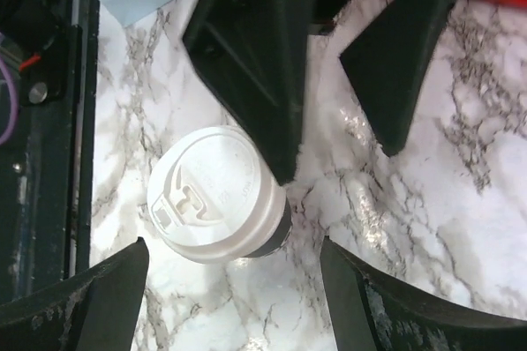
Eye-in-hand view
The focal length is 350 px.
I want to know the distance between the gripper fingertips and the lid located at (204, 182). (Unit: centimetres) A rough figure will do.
8 centimetres.

